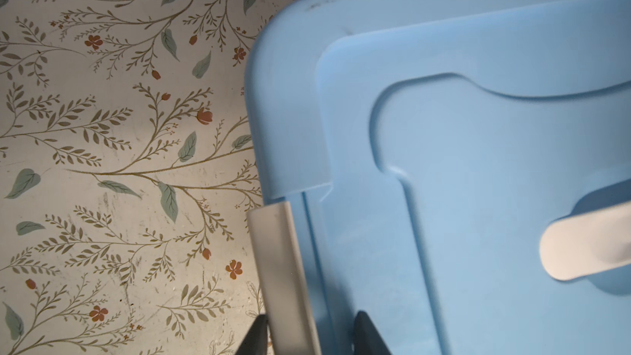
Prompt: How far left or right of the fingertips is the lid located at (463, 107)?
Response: Estimate: 66 millimeters to the right.

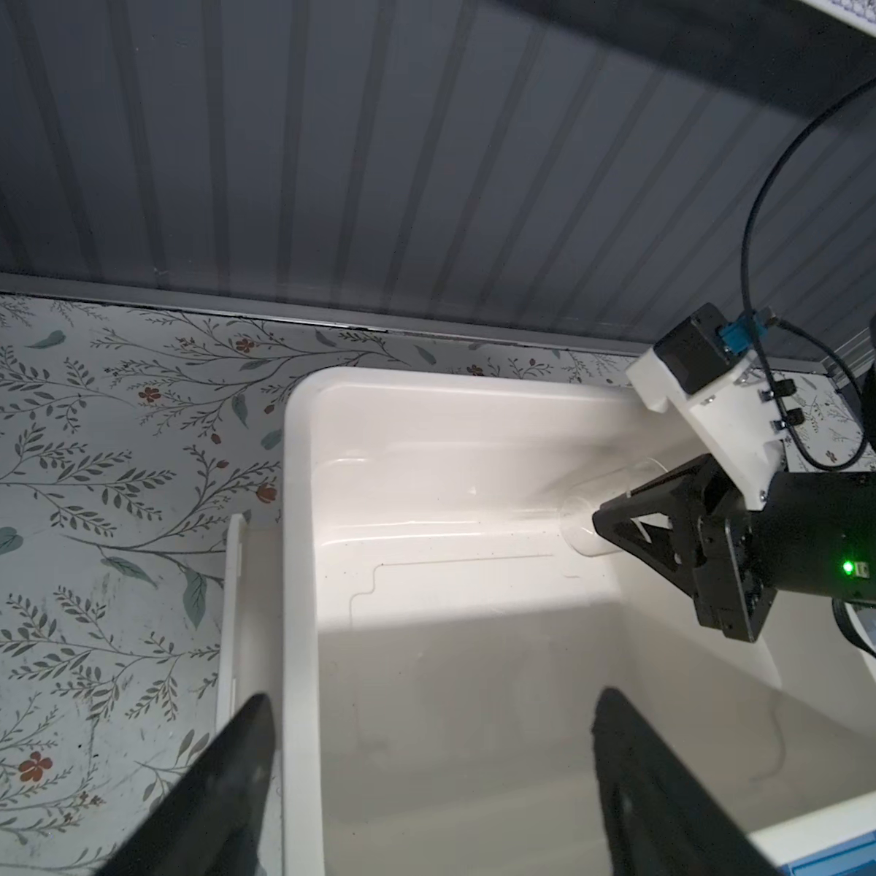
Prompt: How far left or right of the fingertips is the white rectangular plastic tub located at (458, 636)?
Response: Estimate: 24 millimeters to the right.

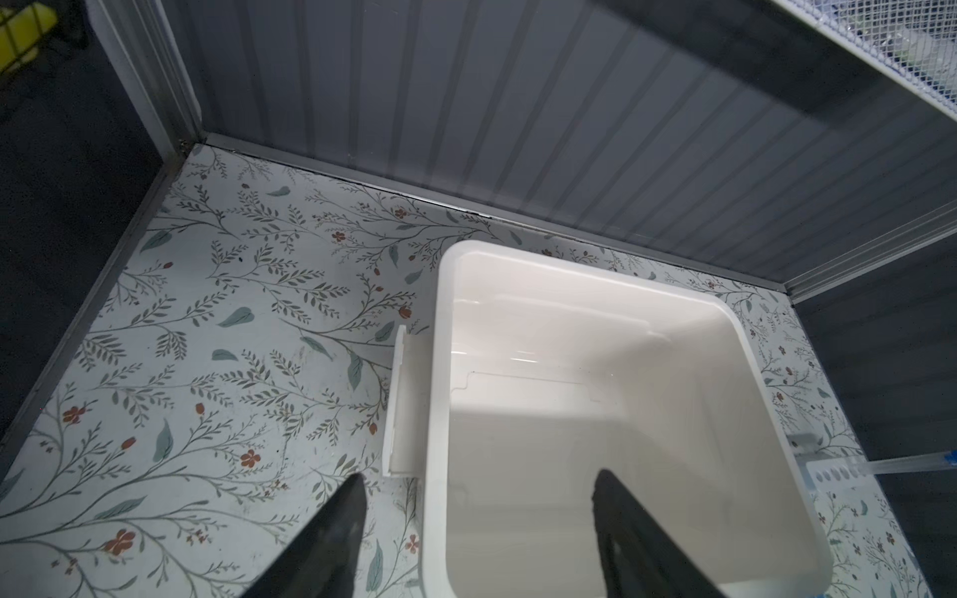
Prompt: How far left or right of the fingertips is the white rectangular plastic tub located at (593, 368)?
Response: Estimate: 164 millimeters to the right.

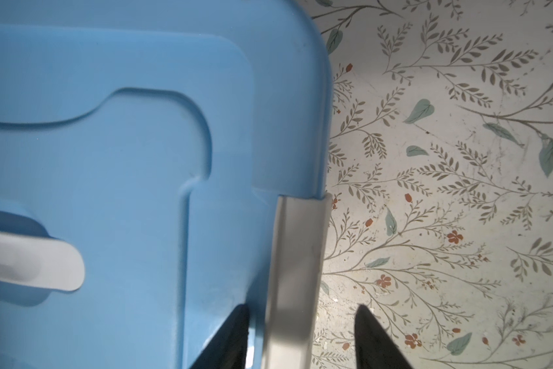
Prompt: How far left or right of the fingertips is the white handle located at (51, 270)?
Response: Estimate: 122 millimeters to the left.

